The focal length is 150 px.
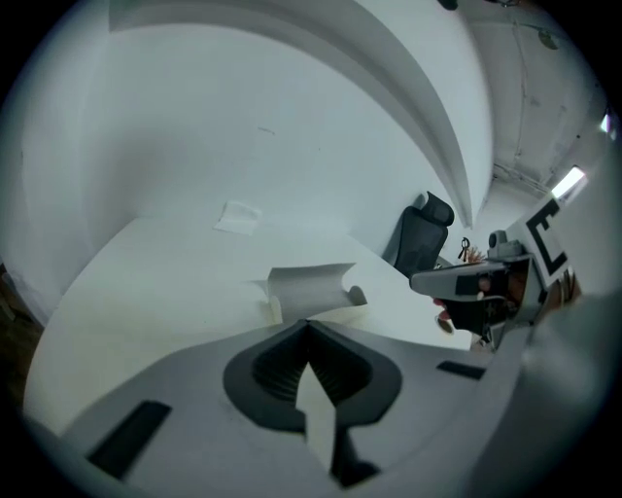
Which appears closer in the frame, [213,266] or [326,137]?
[213,266]

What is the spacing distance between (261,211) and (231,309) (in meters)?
0.337

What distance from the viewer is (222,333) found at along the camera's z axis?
147mm

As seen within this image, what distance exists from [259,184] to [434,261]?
1.321 meters

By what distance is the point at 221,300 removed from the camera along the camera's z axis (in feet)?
0.614

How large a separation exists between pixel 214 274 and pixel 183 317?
0.093 meters

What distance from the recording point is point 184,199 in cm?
32.0

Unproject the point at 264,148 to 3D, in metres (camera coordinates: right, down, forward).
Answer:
(-0.127, -0.280, 0.352)

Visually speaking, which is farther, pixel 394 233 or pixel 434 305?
pixel 394 233

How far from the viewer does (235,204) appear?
397mm

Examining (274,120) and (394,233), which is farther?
(394,233)

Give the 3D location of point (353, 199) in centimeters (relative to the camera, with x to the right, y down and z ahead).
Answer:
(17.9, -20.5, 58.5)

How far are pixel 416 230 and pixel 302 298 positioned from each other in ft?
3.161

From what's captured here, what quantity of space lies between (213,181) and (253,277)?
299 mm

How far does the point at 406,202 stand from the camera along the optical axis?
78.0 centimetres

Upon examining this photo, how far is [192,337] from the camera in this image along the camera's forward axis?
127mm

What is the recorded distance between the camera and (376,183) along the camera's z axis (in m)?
0.594

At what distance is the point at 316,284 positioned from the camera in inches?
10.07

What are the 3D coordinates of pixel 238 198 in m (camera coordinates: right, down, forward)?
(-0.211, -0.146, 0.393)

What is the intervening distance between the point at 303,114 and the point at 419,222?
36.12 inches

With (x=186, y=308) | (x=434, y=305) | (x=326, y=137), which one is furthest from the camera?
(x=326, y=137)

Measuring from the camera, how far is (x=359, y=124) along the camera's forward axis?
1.373 ft

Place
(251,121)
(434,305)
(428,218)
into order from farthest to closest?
1. (428,218)
2. (434,305)
3. (251,121)
